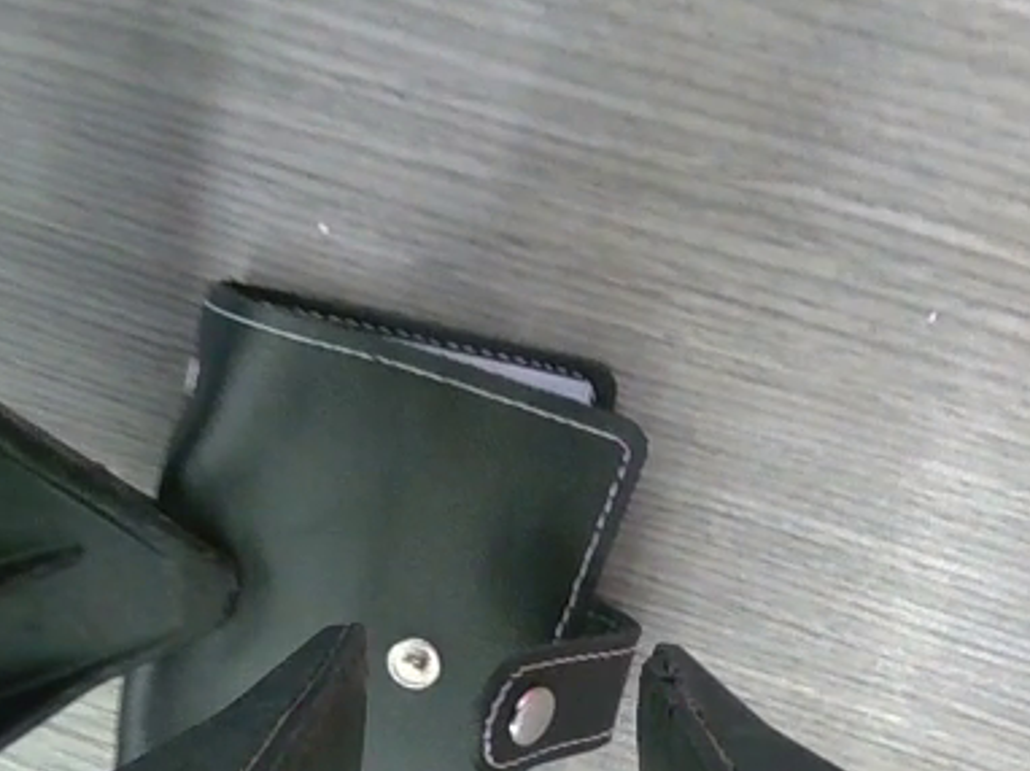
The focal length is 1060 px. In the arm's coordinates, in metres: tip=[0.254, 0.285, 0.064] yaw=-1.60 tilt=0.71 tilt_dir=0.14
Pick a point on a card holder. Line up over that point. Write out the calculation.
Card holder: pixel (413, 481)
Spot straight below the gripper: (524, 611)
Error right in the picture ~ -0.019 m
Error up in the picture ~ 0.022 m
Picture right, in the arm's axes = (cos(yaw), sin(yaw)) = (cos(-1.60), sin(-1.60)) = (-0.029, -1.000)
Picture up, in the arm's axes = (-sin(yaw), cos(yaw)) = (1.000, -0.029)
Move = error right * picture right + error up * picture up = -0.019 * (-0.029, -1.000) + 0.022 * (1.000, -0.029) = (0.023, 0.018) m
Target = tip + move = (0.254, 0.285) + (0.023, 0.018) = (0.277, 0.303) m
Distance to move = sqrt(0.023**2 + 0.018**2) = 0.029 m
Lined up before moving (within 0.02 m)? 0.029 >= 0.02, so no
